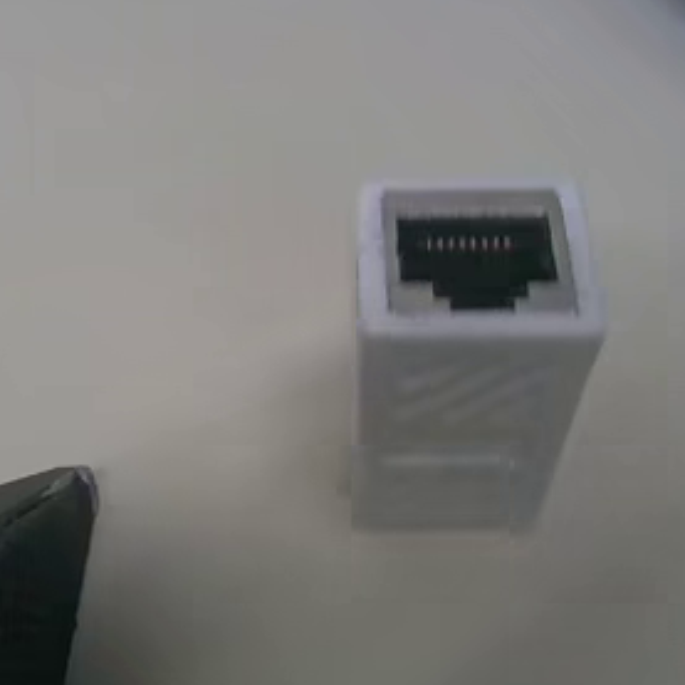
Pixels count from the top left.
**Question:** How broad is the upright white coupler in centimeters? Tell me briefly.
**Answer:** Close to 2.0 centimetres.

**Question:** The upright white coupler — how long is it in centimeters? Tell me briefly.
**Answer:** 3.5 centimetres.

